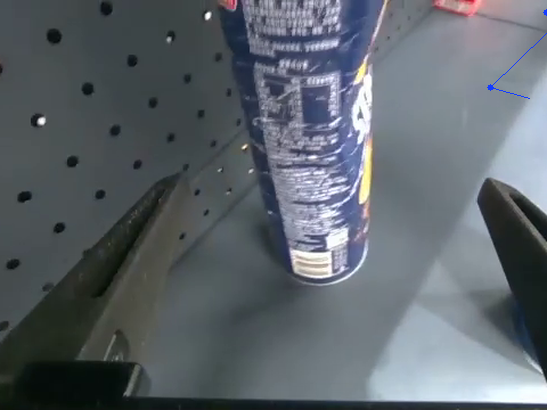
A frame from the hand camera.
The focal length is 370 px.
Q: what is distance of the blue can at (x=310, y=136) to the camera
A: approximately 16.3 centimetres
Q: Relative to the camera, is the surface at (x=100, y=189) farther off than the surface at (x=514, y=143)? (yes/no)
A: no
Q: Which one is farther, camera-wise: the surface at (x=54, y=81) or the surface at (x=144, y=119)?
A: the surface at (x=144, y=119)
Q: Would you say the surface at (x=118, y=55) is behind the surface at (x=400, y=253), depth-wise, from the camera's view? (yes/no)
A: no
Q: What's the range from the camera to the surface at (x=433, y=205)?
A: approximately 29.2 centimetres
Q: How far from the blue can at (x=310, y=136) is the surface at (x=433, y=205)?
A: approximately 17.5 centimetres
